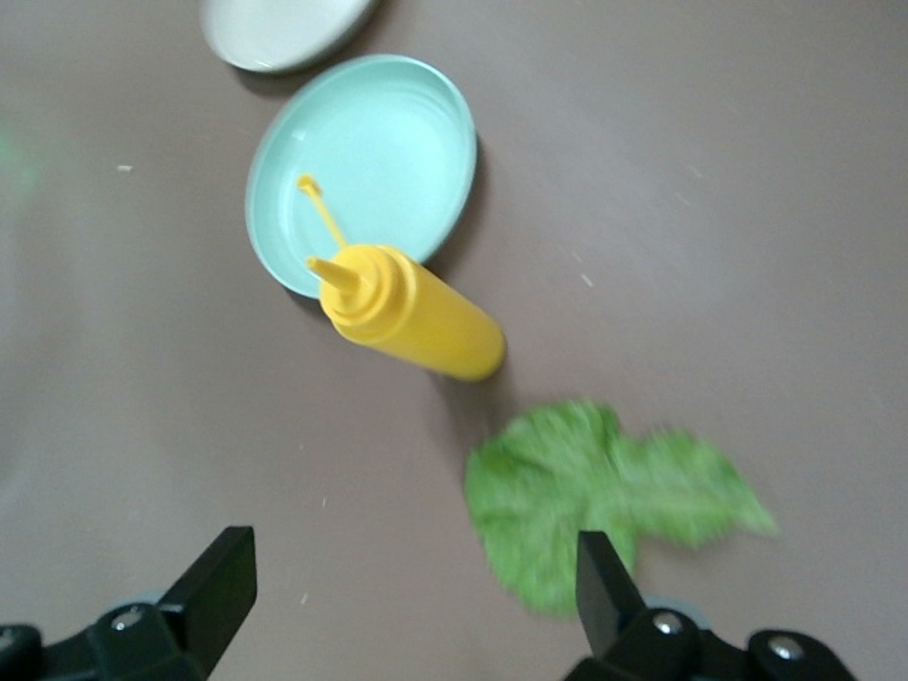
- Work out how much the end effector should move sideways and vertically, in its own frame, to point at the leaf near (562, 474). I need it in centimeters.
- The sideways and vertical offset from the gripper's axis to the leaf near (562, 474) is 7.4 centimeters to the right and 3.7 centimeters down.
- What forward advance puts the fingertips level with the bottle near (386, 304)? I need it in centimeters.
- That'd be 8.1 centimeters.
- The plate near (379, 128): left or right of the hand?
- Left, I think.
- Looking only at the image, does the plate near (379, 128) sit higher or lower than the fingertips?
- The plate near (379, 128) is higher in the image.
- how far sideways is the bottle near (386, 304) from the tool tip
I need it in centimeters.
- Should be 1.9 centimeters to the left.
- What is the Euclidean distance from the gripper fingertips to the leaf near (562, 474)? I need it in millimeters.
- It's 179 millimeters.
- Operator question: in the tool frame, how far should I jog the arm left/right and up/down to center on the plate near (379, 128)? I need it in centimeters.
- Shift 4.9 centimeters to the left and 19.9 centimeters up.
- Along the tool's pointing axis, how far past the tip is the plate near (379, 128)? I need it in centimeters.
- Approximately 30.3 centimeters.
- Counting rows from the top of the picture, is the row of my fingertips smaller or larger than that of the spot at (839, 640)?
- The row number is smaller for the fingertips.
